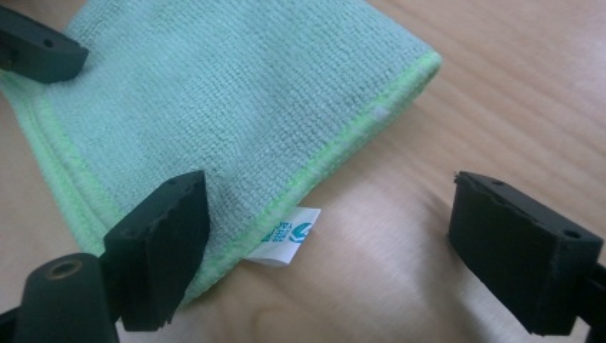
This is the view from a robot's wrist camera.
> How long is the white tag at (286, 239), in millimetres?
roughly 26 mm
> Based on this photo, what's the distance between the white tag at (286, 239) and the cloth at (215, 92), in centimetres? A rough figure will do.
roughly 5 cm
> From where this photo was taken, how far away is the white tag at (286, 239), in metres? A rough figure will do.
roughly 0.09 m
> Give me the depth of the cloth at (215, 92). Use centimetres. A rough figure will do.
roughly 10 cm
